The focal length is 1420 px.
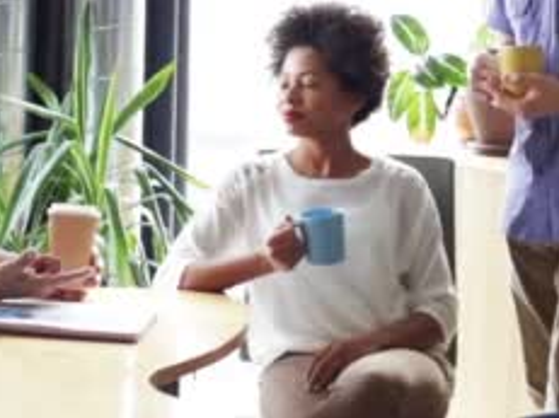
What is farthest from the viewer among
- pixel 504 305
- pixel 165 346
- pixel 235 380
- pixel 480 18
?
pixel 480 18

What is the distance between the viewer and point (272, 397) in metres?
2.31

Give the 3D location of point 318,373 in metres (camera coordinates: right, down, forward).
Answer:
(0.06, 0.26, 2.27)

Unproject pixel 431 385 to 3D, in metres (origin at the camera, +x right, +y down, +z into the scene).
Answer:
(0.24, 0.28, 2.28)

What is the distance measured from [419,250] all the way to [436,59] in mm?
1610

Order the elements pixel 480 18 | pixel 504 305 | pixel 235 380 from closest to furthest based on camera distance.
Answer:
1. pixel 504 305
2. pixel 235 380
3. pixel 480 18

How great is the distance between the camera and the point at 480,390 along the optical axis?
11.7 ft

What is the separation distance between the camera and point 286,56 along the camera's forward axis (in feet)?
8.36

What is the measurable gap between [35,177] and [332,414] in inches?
68.4

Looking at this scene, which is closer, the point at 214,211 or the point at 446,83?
the point at 214,211

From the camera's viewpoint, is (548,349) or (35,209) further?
(35,209)

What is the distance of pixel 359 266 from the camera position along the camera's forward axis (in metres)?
2.42

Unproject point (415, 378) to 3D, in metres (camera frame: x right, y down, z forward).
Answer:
(0.21, 0.26, 2.24)

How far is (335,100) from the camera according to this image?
2.51 m

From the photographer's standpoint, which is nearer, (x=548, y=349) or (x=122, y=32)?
(x=548, y=349)

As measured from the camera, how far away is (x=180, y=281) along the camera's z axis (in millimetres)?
2489

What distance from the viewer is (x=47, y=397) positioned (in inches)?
66.0

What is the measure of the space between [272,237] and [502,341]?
1354mm

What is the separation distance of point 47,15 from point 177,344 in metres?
2.30

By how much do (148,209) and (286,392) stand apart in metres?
1.78

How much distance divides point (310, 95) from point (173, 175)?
1.82 metres

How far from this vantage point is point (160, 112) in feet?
14.0

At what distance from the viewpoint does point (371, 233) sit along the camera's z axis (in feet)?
7.99
